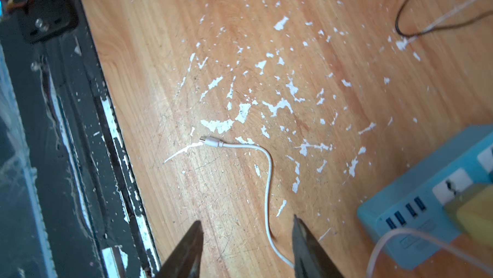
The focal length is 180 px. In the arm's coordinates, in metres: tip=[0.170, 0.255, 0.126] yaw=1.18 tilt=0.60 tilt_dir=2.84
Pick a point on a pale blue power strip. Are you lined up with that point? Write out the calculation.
Pale blue power strip: pixel (455, 159)
Going straight down, the gripper lands at: (255, 188)
Gap right in the image ≈ 0.183 m
Gap up in the image ≈ 0.033 m
Image right, in the arm's axes = (cos(yaw), sin(yaw)) = (cos(1.18), sin(1.18)) = (0.381, 0.925)
Image up, in the arm's axes = (-sin(yaw), cos(yaw)) = (-0.925, 0.381)
Move = gap right · image right + gap up · image up = 0.183 · (0.381, 0.925) + 0.033 · (-0.925, 0.381) = (0.039, 0.182) m
Target = tip + move = (0.170, 0.255) + (0.039, 0.182) = (0.209, 0.437) m
Distance to move = √(0.039² + 0.182²) = 0.186 m
Lined up (within 0.02 m)? 0.186 ≥ 0.02, so no
